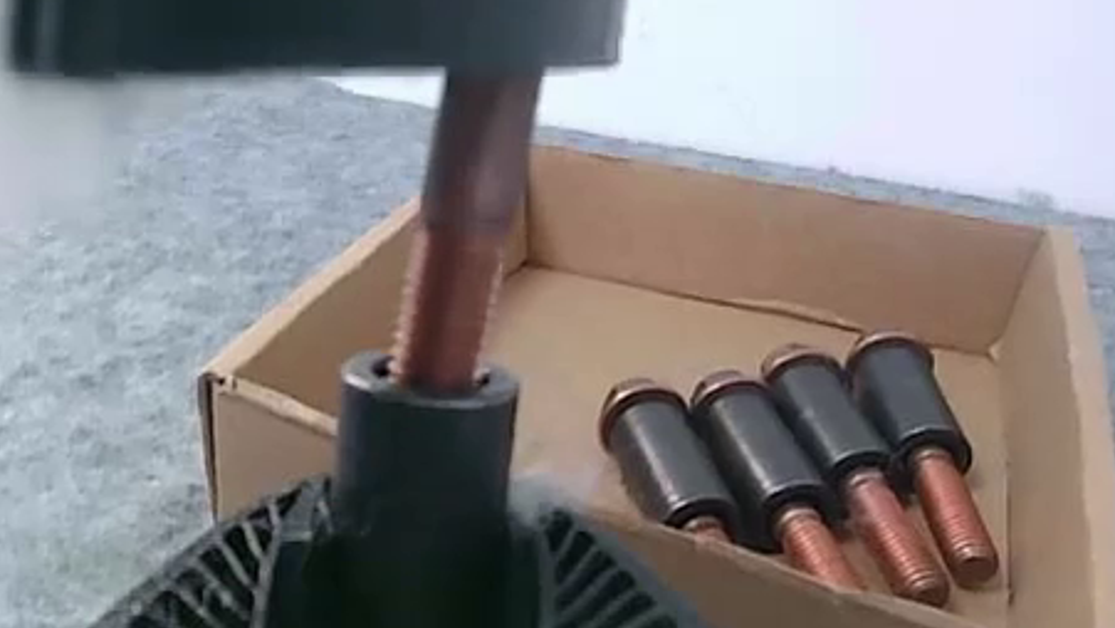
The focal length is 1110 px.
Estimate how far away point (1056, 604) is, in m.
0.23
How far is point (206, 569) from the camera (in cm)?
11.2
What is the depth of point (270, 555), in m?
0.12
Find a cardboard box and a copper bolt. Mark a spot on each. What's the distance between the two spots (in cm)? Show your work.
Cardboard box: at (661, 273), depth ≈ 41.2 cm
Copper bolt: at (945, 498), depth ≈ 29.0 cm
Gap in the image plane ≈ 8.0 cm
Depth gap = 41.2 − 29.0 = 12.2 cm
Straight-line distance = √(gap in the image plane² + depth gap²) = √(8.0² + 12.2²) = 14.6 cm
